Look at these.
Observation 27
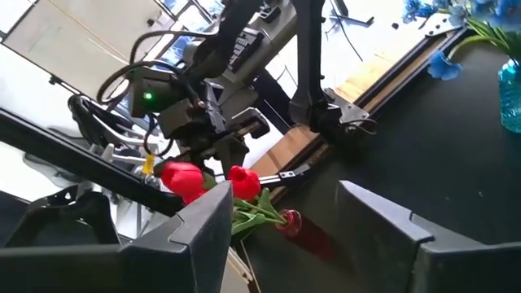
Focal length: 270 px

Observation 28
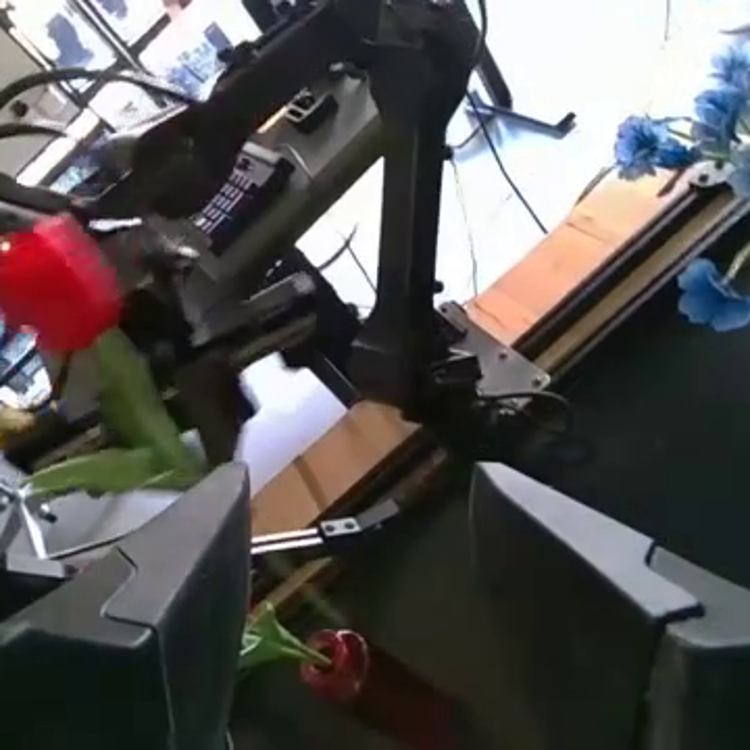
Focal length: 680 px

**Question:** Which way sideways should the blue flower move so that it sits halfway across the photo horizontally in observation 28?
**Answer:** Left

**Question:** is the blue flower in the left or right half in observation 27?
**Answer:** Right

